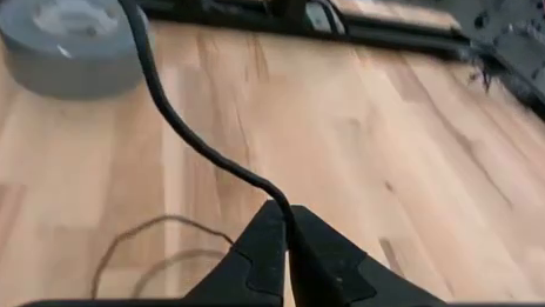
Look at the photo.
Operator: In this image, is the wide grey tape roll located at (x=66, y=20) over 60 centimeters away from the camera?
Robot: nope
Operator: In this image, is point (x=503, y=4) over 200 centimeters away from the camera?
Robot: yep
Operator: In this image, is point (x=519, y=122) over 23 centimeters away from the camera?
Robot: yep
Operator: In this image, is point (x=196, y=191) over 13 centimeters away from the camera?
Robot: yep
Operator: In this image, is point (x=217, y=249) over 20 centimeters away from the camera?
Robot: yep
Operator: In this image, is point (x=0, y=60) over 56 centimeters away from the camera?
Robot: nope
